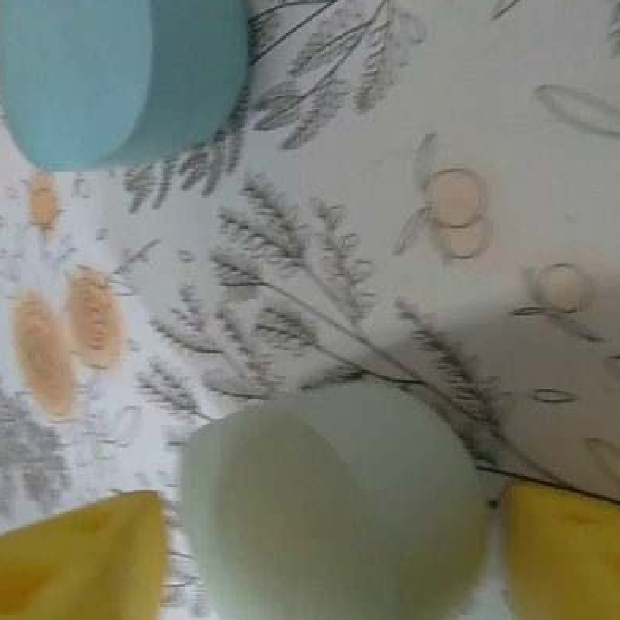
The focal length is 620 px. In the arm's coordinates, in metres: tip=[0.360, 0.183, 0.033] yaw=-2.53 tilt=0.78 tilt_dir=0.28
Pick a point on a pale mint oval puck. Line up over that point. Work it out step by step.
Pale mint oval puck: pixel (325, 532)
Spot straight below the gripper: (336, 521)
Offset right in the picture: about 0.007 m
Offset up in the picture: about 0.007 m
Picture right, in the arm's axes = (cos(yaw), sin(yaw)) = (cos(-2.53), sin(-2.53)) = (-0.819, -0.574)
Picture up, in the arm's axes = (-sin(yaw), cos(yaw)) = (0.574, -0.819)
Move = offset right * picture right + offset up * picture up = 0.007 * (-0.819, -0.574) + 0.007 * (0.574, -0.819) = (-0.002, -0.010) m
Target = tip + move = (0.360, 0.183) + (-0.002, -0.010) = (0.358, 0.173) m
Length of the move = sqrt((-0.002)^2 + (-0.010)^2) = 0.010 m
Already lined up (within 0.02 m)? 0.010 < 0.02, so yes
